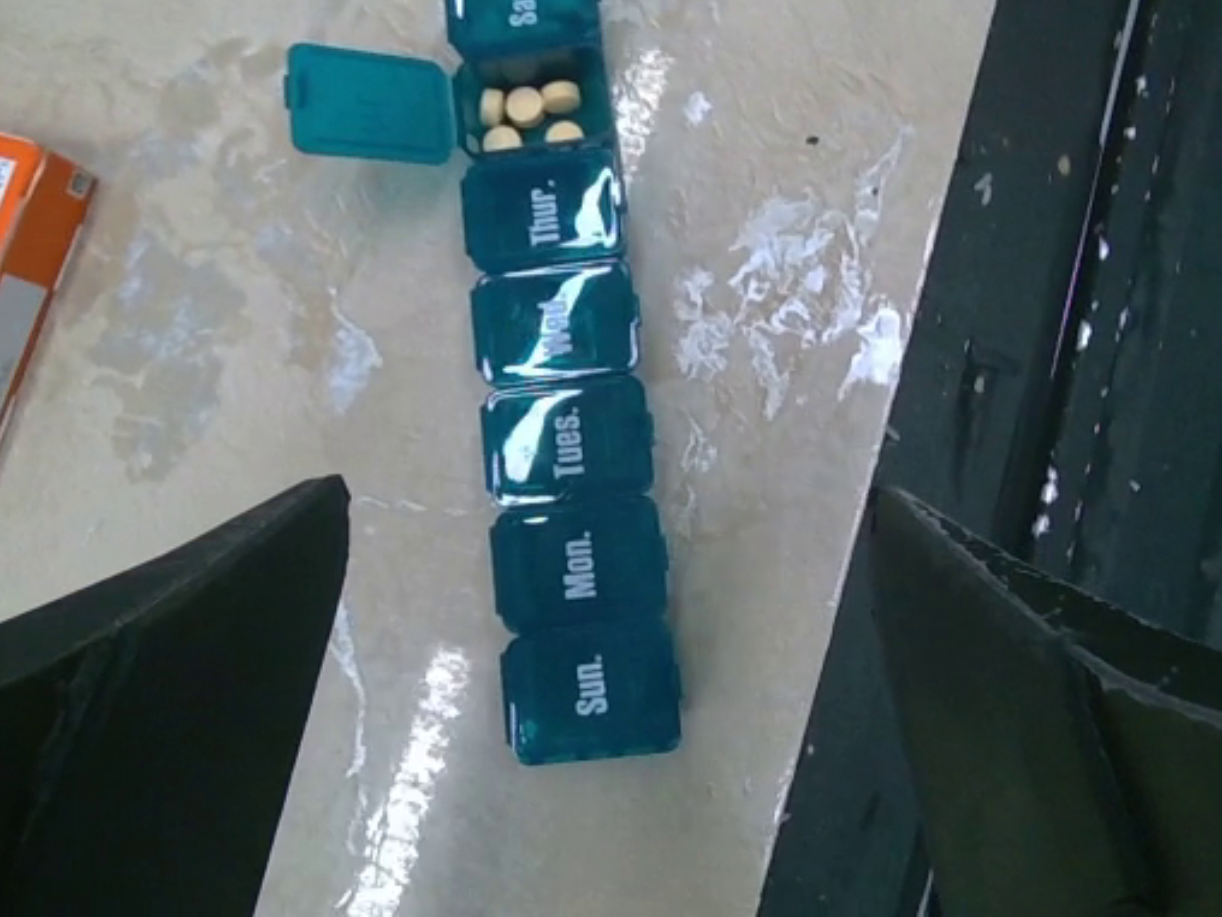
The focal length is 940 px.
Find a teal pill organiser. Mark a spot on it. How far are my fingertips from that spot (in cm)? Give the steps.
Where the fingertips would meet: at (603, 502), depth ≈ 14.8 cm
Teal pill organiser: at (552, 321), depth ≈ 22.5 cm
Forward = object depth - fingertip depth = 22.5 - 14.8 = 7.7 cm
Right of the fingertips ≈ -1.7 cm
Down from the fingertips ≈ -3.0 cm
Total distance = sqrt(forward^2 + right^2 + down^2) = sqrt(7.7^2 + (-1.7)^2 + (-3.0)^2) = 8.4 cm
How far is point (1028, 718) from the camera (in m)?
0.084
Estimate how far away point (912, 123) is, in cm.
25.5
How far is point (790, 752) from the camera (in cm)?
22.9
